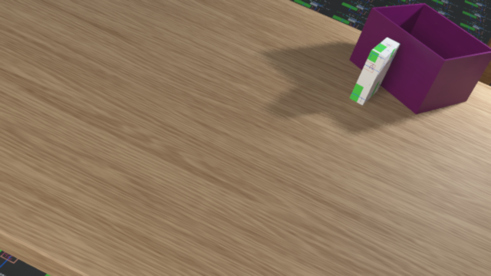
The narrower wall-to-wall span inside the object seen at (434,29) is 6.3 in.
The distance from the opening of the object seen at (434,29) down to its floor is 4.5 in.
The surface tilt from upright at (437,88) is 0°.
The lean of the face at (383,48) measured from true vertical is 90°.
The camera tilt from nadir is 55°.
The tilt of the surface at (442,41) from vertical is 0°.
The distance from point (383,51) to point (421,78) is 4.1 in.
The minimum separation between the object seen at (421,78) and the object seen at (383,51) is 0.8 in.
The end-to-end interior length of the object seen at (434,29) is 7.1 in.
